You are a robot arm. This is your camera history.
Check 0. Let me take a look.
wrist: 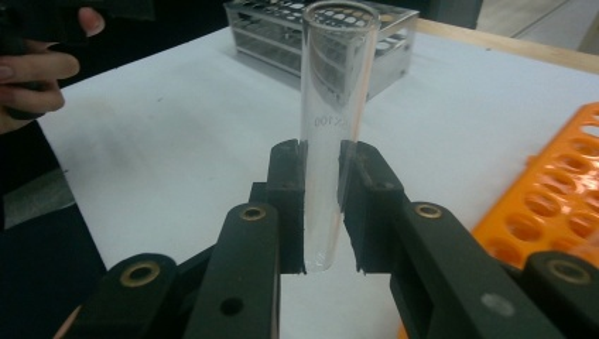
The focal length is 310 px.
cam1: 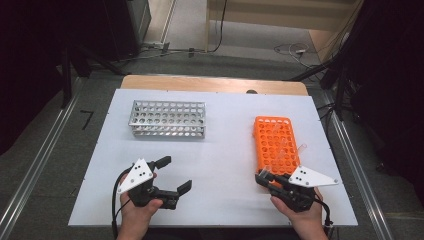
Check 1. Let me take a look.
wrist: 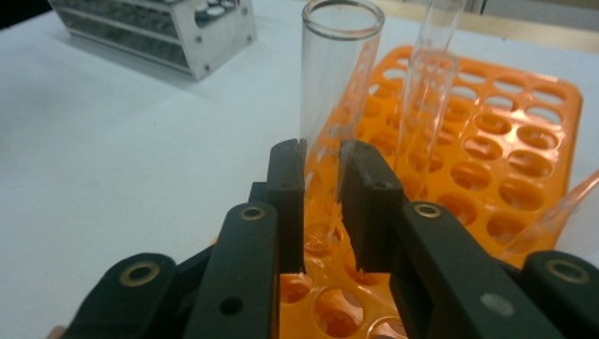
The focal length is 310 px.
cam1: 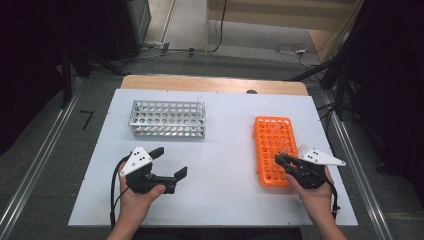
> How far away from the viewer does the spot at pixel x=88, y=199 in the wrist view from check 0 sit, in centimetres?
28.3 cm
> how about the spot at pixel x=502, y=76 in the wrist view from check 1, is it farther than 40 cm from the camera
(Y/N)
N
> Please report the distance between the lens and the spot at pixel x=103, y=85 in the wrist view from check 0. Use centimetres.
44.3 cm
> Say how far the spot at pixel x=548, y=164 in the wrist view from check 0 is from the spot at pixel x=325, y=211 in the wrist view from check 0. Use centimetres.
18.2 cm
